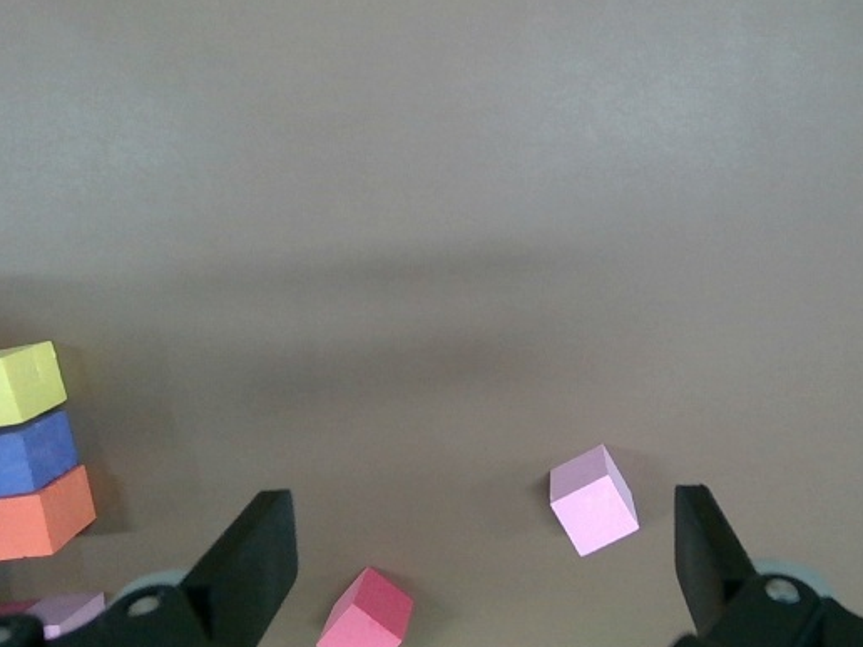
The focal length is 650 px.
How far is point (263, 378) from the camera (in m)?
0.629
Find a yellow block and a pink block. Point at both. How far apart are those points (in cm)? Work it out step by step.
Yellow block: pixel (25, 373), depth ≈ 59.4 cm
Pink block: pixel (594, 509), depth ≈ 57.5 cm
Difference across the image ≈ 53.7 cm
Depth difference = 59.4 − 57.5 = 1.9 cm
Total distance = √(difference across the image² + depth difference²) = √(53.7² + 1.9²) = 53.7 cm
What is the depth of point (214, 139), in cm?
59.8
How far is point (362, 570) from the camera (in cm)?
65.6
